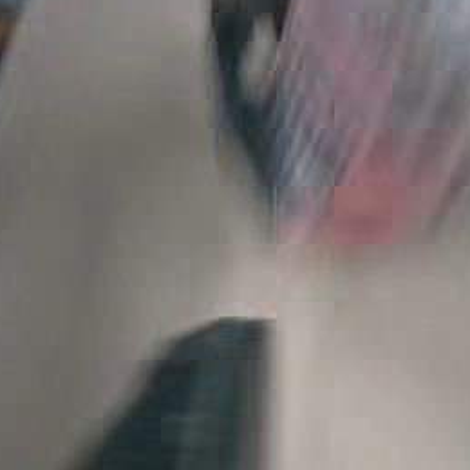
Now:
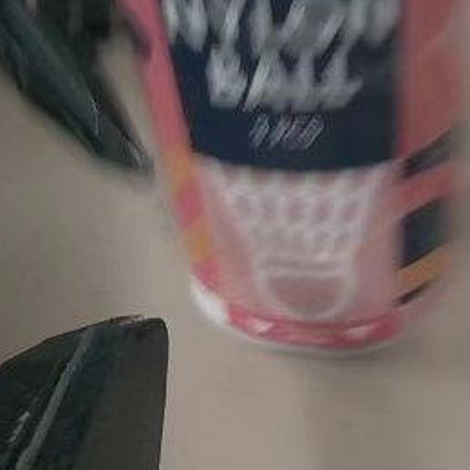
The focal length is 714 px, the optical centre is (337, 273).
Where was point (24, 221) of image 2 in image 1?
[161, 348]
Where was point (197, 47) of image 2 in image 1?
moved
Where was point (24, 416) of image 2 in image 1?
on the gripper
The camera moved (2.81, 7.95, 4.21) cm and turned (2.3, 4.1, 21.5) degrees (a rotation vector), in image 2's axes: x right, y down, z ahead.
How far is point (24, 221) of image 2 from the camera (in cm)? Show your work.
In image 1: (161, 348)
Lens distortion: small
Without the rotation = (161, 348) rotated by (-2.3, -4.1, -21.5) degrees = (152, 449)
Disparity in y = 449 - 221 = 228 px
Pixels from centre = 449 - 273 = 176 px
Depth = (focal length * move down - pixels from centre * move ahead) / disparity = (714 * 7.95 - 176 * 4.21) / 228 = (5676.3 - 740.96) / 228 = 4935.34 / 228 = 21.6 cm
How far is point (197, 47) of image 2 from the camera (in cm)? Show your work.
In image 1: it moved, so can't triangulate
Depth by eye ~ 12.0 cm
